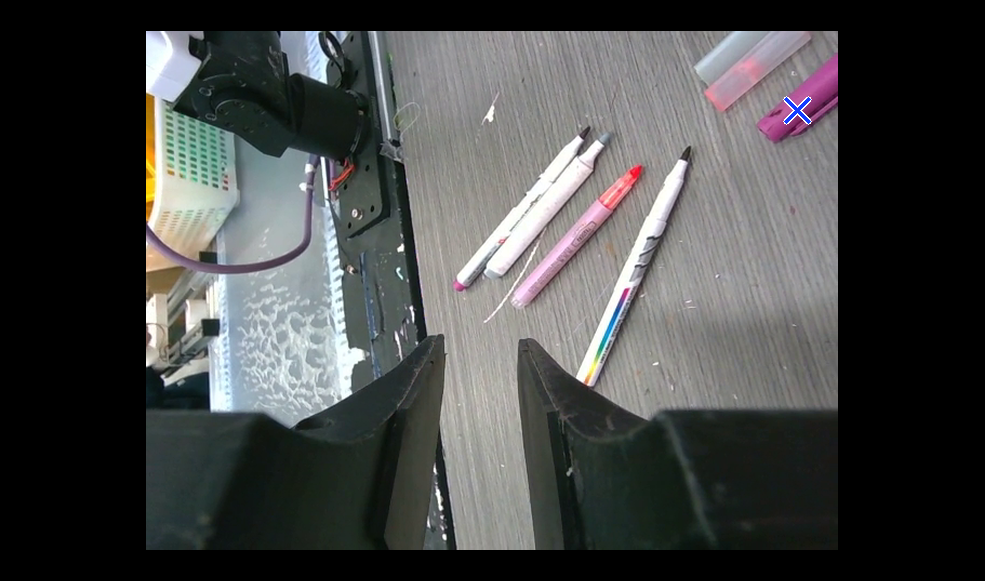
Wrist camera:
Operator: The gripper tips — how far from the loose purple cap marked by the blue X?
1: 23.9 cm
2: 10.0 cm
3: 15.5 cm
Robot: 3
